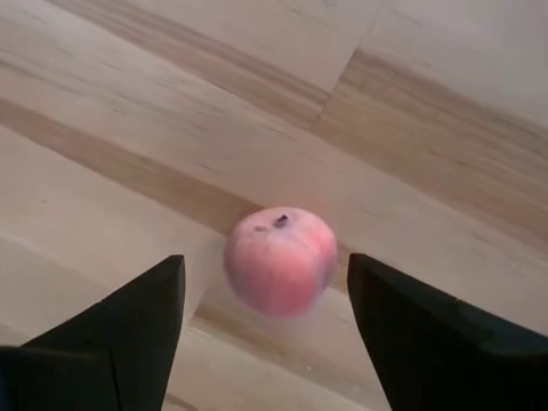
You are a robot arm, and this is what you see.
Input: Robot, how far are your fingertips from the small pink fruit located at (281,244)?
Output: 0.4 inches
